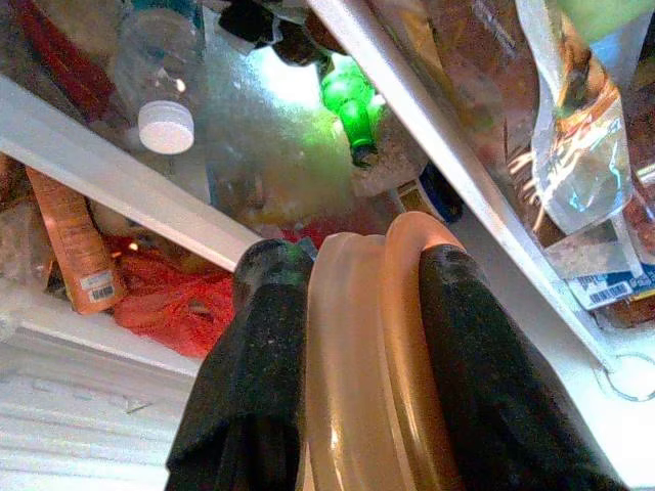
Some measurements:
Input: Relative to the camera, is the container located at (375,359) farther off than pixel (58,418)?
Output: no
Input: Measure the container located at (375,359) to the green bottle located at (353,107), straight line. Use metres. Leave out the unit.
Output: 0.465
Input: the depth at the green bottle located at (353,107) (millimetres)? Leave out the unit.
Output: 499
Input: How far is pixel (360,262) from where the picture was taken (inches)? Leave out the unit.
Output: 3.7
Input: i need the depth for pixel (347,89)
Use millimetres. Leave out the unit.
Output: 493
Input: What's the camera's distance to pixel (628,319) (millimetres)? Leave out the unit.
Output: 380
